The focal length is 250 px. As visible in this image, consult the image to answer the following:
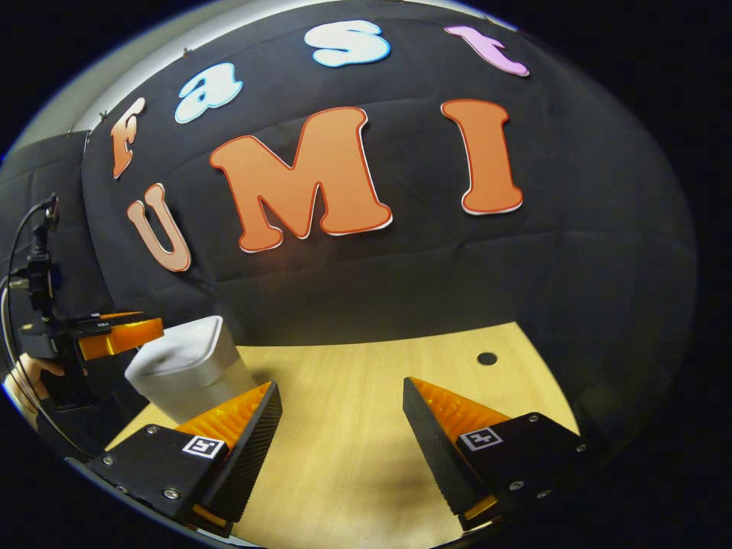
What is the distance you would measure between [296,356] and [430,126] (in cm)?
75.0

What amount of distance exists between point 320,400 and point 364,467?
0.223 metres

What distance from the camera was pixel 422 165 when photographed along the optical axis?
1.446ft

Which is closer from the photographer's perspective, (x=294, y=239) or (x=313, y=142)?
(x=313, y=142)

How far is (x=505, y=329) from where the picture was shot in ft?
2.069

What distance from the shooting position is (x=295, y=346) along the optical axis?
0.719m

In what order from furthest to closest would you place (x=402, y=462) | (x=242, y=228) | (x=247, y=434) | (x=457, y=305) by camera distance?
(x=457, y=305)
(x=242, y=228)
(x=402, y=462)
(x=247, y=434)

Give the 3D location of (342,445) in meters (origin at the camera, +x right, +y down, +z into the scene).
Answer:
(-0.029, 0.364, 0.361)

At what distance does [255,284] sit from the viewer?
0.592 meters

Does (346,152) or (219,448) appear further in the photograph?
(346,152)

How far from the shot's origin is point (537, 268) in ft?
1.759

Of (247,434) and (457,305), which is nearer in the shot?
(247,434)

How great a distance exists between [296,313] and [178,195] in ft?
1.587

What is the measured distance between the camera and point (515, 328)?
621mm

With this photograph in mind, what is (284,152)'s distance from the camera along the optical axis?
1.400ft

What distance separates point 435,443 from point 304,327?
0.620 meters

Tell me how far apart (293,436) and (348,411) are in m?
0.133

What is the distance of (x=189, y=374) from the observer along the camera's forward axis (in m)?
0.266

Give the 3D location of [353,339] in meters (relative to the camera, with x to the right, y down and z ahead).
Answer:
(-0.032, 0.208, 0.678)

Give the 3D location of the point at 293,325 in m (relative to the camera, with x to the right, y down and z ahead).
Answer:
(-0.199, 0.164, 0.661)

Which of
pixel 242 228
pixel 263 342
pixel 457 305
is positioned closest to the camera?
pixel 242 228

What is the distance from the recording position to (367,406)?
46.4cm

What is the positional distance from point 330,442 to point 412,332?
0.388 m
